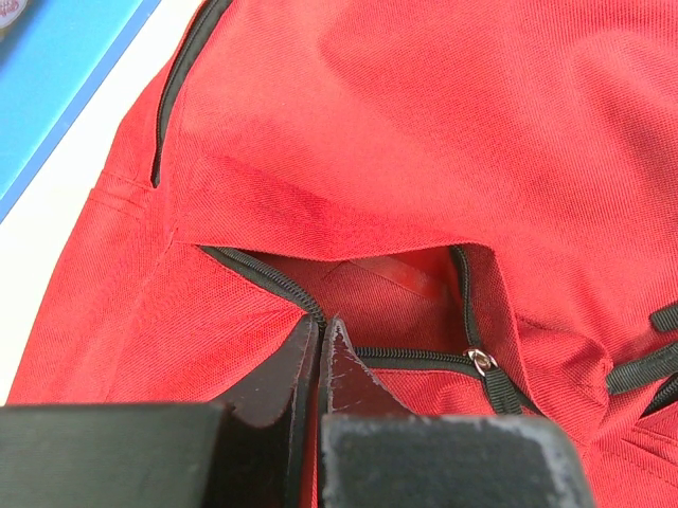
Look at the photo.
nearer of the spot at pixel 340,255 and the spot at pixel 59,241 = the spot at pixel 340,255
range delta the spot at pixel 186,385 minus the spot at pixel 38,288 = -115 mm
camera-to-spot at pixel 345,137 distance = 192 mm
